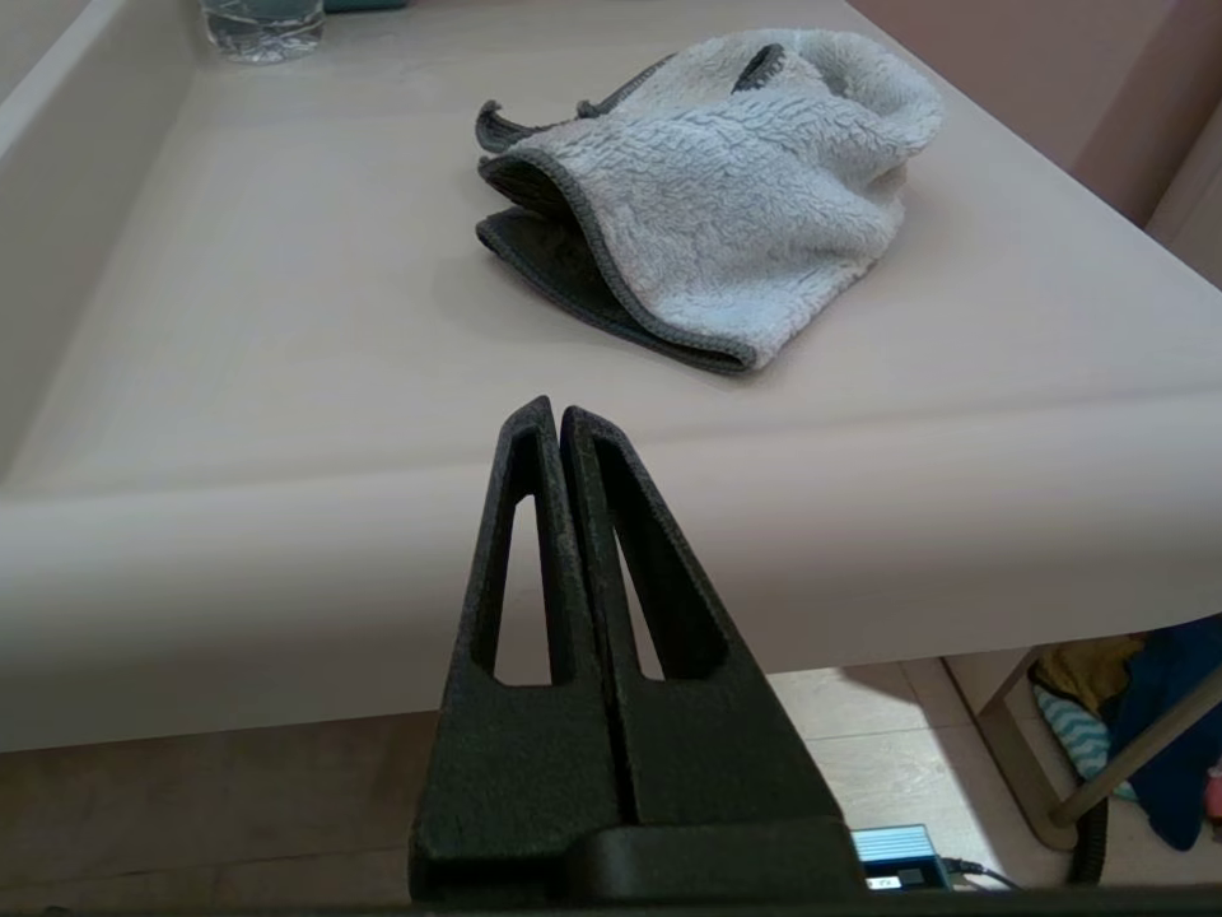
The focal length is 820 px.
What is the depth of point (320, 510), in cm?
21.0
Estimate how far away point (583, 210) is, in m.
0.242
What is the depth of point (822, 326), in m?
0.258
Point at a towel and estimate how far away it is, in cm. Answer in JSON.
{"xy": [721, 212], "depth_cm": 24.4}
